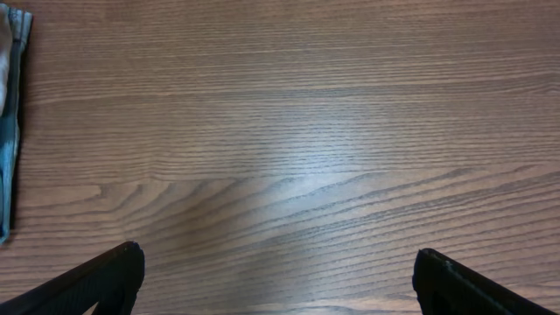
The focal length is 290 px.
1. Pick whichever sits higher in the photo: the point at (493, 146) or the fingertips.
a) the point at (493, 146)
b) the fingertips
a)
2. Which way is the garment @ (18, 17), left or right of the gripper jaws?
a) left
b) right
a)
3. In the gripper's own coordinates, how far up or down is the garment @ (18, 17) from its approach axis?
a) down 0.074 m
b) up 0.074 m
b)
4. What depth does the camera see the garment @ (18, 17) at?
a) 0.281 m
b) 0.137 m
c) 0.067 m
a)
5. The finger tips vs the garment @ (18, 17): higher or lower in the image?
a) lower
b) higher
a)
